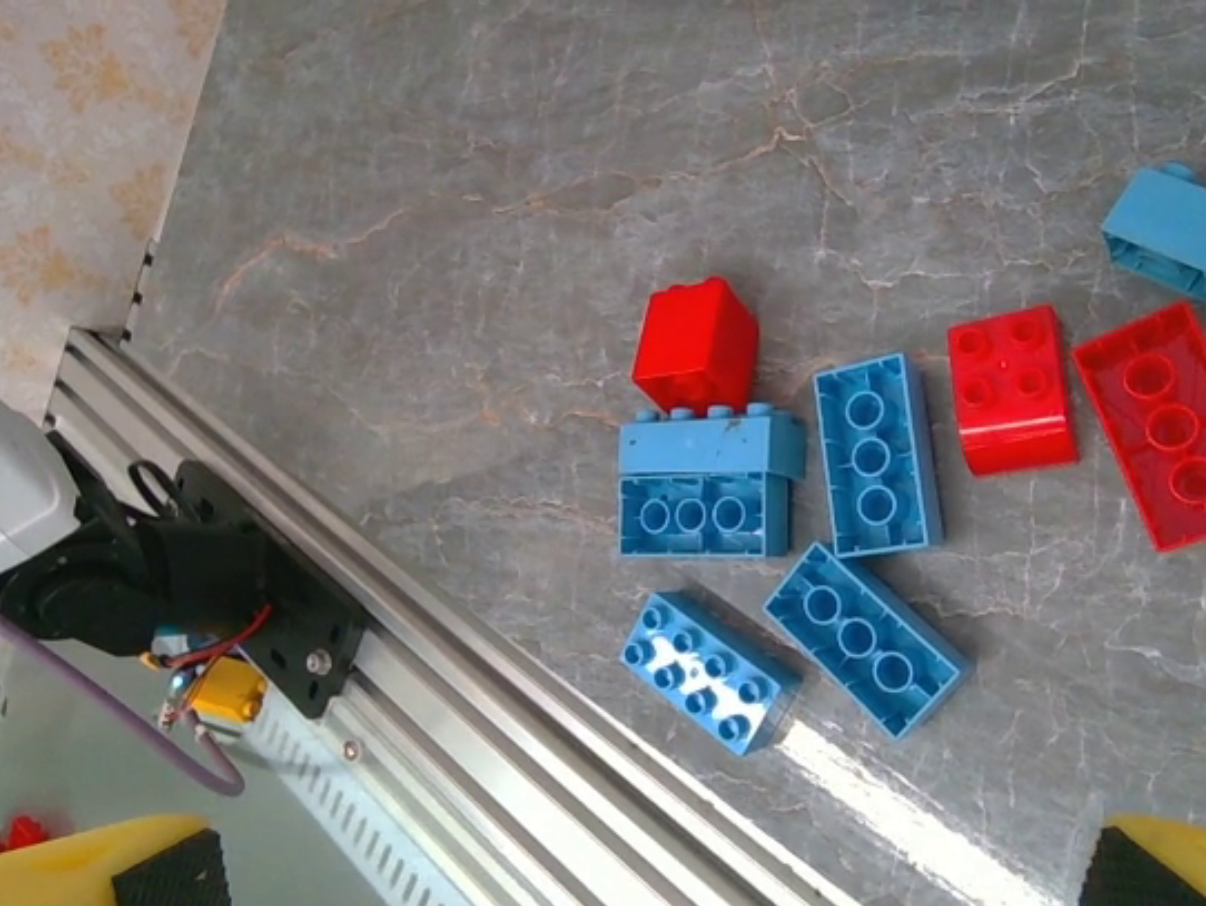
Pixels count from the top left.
**The light blue brick seen at [875, 432] is the goal: which vertical direction on screen gets the small blue brick seen at [880, 651] there?**
Up

**Hey, quick question: would the light blue brick seen at [875, 432] be too wide for the gripper if the fingers open to 2 cm? Return a boolean.**
True

**Is a finger opening of 9 cm too small for the small blue brick seen at [880, 651]? Return a boolean.**
False

**Must the small blue brick seen at [880, 651] go left or right to be in the horizontal centre of the picture?**
Left

**Assuming the camera doesn't move, which way should the light blue brick seen at [875, 432] be pushed sideways so it sits in the horizontal centre of the image?**
Left

